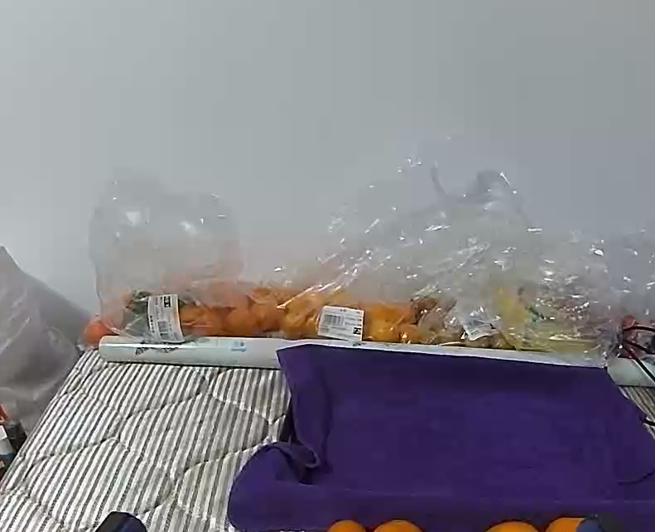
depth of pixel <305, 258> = 25.4 inches.
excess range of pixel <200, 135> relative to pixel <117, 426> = 6.5 inches.
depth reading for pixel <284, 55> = 23.2 inches.
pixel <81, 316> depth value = 27.7 inches.
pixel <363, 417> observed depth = 18.2 inches.
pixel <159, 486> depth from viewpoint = 15.1 inches.
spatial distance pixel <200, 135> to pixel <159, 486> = 16.6 inches.
